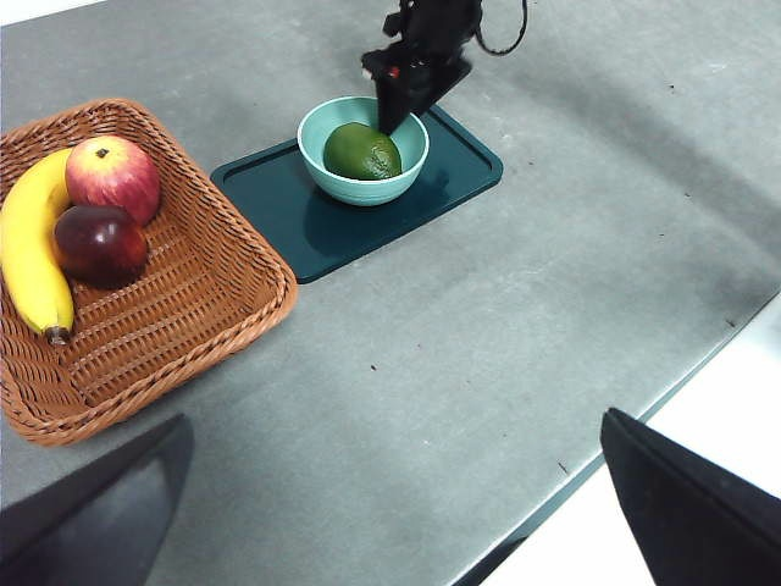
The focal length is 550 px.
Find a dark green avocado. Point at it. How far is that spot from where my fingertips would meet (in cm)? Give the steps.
Where the fingertips would meet: at (404, 426), depth ≈ 12.3 cm
Dark green avocado: at (361, 151), depth ≈ 50.2 cm
Ahead = object depth - fingertip depth = 50.2 - 12.3 = 37.9 cm
Right of the fingertips ≈ -3.5 cm
Down from the fingertips ≈ -15.8 cm
Straight-line distance = √(ahead² + right² + down²) = √(37.9² + (-3.5)² + (-15.8)²) = 41.2 cm
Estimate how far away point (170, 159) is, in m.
0.47
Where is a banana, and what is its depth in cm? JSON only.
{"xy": [31, 255], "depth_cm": 41.1}
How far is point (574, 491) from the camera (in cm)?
40.1
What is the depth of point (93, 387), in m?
0.40
